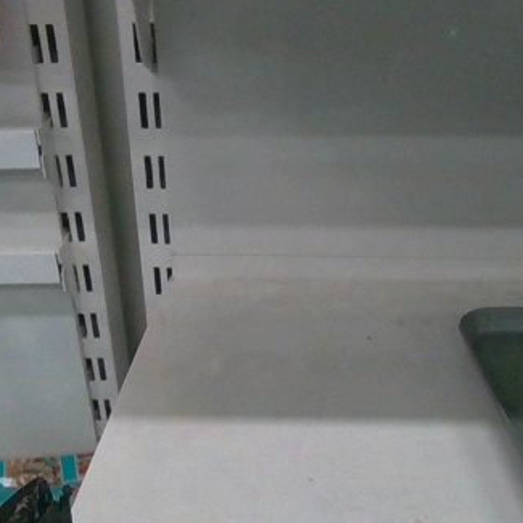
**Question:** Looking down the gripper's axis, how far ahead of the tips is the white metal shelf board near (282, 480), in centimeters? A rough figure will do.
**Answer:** About 18 centimeters along the axis.

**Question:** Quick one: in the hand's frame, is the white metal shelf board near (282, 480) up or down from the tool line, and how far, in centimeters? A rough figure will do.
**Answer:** Move 17 centimeters down.

